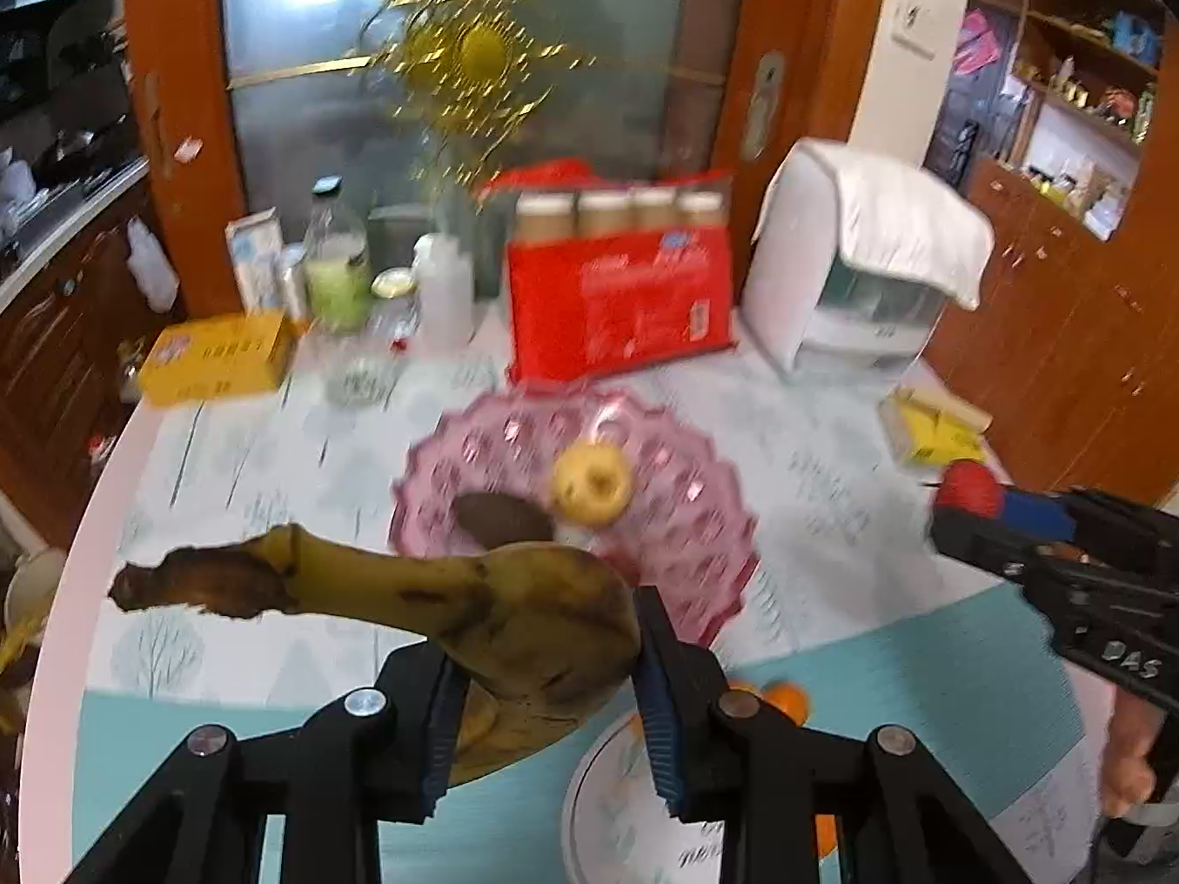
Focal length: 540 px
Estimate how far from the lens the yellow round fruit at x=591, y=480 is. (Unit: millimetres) I'd estimate 426 mm.
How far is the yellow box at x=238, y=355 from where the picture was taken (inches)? Maybe 20.2 in.
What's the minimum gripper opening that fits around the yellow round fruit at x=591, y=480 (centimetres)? I'd put it at 6.7 cm.
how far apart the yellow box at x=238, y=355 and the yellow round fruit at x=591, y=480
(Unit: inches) approx 16.0 in
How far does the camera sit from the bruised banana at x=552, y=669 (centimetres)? I'd say 8.7 cm.
